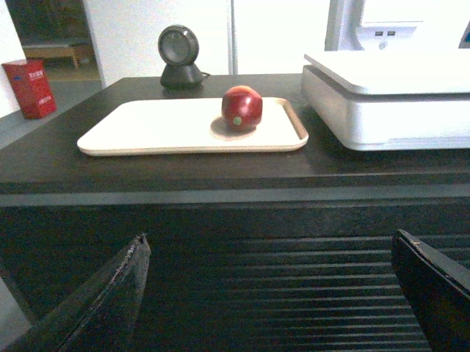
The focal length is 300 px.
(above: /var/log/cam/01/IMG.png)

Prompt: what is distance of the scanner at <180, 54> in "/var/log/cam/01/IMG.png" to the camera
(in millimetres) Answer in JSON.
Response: {"result_mm": 679}

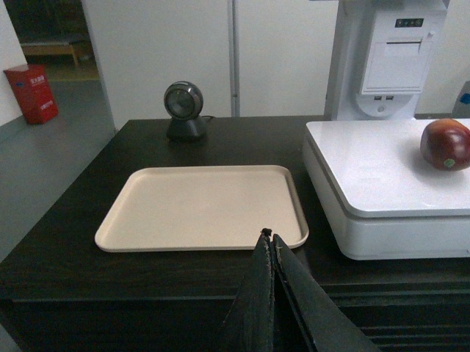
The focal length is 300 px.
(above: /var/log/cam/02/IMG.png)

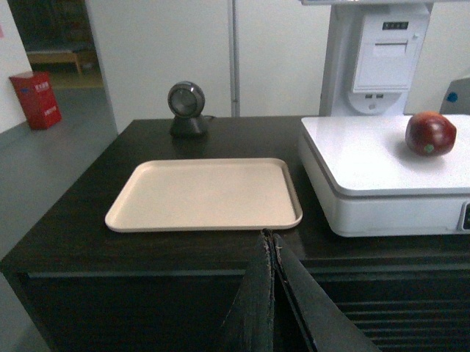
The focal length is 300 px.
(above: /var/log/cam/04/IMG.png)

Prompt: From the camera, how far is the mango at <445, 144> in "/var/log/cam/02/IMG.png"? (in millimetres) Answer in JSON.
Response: {"result_mm": 368}

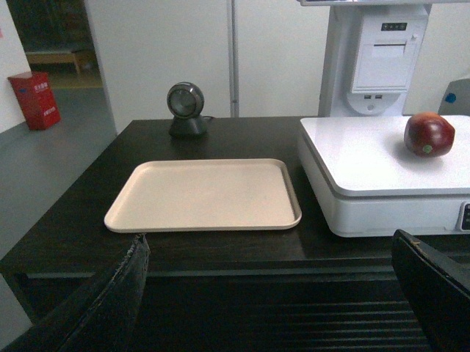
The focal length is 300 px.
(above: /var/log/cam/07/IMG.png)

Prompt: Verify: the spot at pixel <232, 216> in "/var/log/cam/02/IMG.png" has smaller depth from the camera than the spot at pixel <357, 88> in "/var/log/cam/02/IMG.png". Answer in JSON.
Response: {"result": true}

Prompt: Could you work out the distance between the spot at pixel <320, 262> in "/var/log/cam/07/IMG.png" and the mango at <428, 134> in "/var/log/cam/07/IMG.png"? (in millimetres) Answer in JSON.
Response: {"result_mm": 230}

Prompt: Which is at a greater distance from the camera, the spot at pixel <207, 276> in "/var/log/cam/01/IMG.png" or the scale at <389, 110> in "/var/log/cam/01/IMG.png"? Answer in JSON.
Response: {"result": "spot at pixel <207, 276> in \"/var/log/cam/01/IMG.png\""}

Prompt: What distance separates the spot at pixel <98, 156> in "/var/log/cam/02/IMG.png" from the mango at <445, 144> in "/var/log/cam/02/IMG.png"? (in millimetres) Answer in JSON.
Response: {"result_mm": 649}

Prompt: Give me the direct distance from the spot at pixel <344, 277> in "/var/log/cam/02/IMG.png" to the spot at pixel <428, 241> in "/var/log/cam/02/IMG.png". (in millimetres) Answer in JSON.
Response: {"result_mm": 106}

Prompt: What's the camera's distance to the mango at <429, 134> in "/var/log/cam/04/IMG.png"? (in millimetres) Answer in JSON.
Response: {"result_mm": 401}

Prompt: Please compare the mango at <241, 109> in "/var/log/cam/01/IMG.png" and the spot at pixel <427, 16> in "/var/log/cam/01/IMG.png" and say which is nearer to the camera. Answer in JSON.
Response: {"result": "mango at <241, 109> in \"/var/log/cam/01/IMG.png\""}

